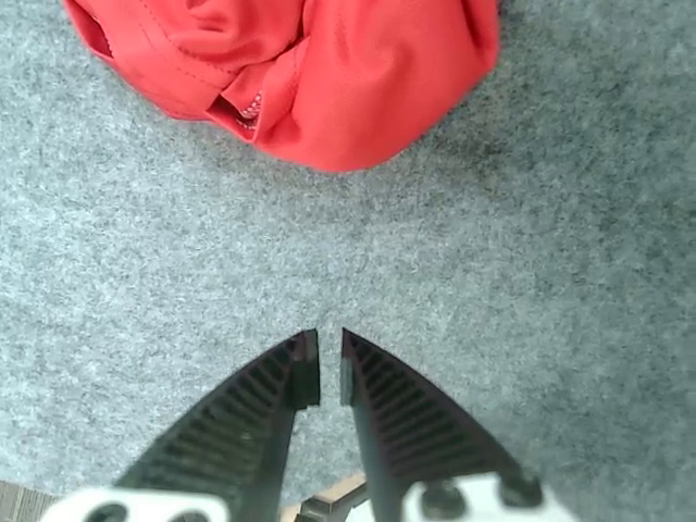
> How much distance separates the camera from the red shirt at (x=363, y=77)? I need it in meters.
Roughly 0.146 meters.
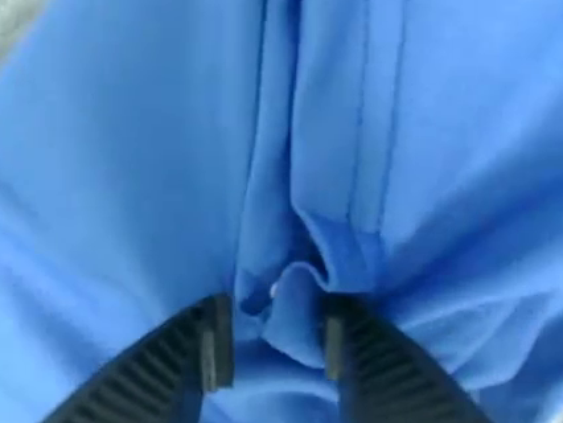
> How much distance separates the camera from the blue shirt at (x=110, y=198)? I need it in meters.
Roughly 0.110 meters.
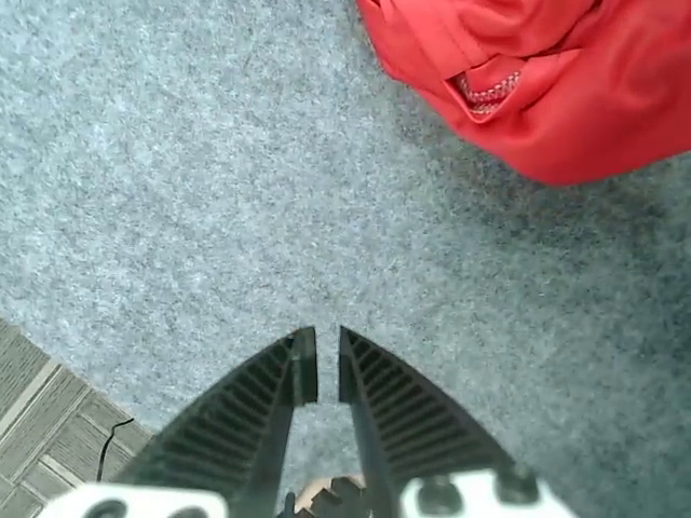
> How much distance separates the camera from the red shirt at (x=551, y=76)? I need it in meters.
Roughly 0.167 meters.
